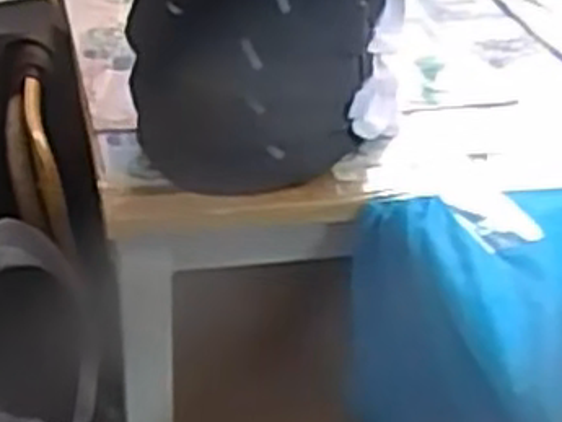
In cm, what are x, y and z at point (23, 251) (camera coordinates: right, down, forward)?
(-22.4, 3.5, 91.9)

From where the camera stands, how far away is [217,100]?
30.01 inches

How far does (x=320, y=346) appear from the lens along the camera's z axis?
918 mm

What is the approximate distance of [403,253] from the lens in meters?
0.81

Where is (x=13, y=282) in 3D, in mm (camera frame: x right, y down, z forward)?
(-231, 62, 916)

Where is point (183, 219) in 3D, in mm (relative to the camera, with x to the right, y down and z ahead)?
(-74, 6, 808)

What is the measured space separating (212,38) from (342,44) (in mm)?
109

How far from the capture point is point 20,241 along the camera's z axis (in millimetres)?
918

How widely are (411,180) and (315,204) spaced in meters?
0.09

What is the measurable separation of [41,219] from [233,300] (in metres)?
0.19

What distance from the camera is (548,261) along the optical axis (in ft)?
2.43

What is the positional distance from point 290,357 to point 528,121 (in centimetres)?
30.0

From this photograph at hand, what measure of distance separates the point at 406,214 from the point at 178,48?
8.38 inches

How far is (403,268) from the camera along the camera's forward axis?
32.29 inches

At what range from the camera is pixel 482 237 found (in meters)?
0.77

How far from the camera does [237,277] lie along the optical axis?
3.006ft

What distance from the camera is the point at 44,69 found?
111.2 cm
